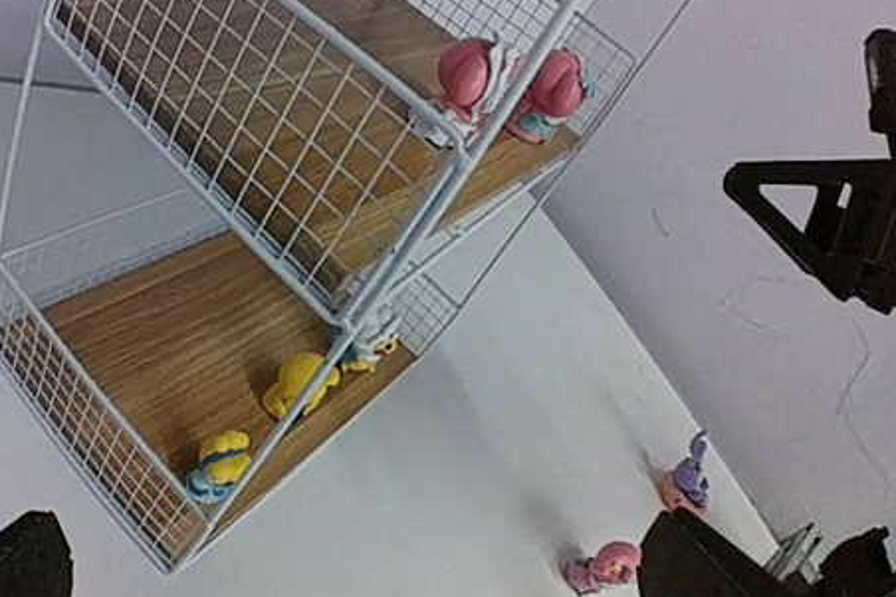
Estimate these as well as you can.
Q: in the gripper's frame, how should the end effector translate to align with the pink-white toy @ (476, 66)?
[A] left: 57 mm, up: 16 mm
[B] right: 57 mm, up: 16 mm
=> [B] right: 57 mm, up: 16 mm
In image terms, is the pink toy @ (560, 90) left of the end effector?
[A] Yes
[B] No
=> [B] No
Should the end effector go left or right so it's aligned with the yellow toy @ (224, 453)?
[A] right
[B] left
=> [B] left
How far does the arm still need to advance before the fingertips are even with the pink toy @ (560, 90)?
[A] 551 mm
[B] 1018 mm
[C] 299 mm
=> [C] 299 mm
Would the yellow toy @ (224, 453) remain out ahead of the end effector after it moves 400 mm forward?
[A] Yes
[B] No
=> [B] No
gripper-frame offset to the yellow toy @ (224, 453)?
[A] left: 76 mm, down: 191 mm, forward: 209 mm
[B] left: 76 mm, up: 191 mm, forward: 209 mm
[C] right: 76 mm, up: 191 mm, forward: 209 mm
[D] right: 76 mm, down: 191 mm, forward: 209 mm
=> [A] left: 76 mm, down: 191 mm, forward: 209 mm
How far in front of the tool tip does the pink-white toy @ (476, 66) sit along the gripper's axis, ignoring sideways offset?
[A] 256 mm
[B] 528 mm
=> [A] 256 mm
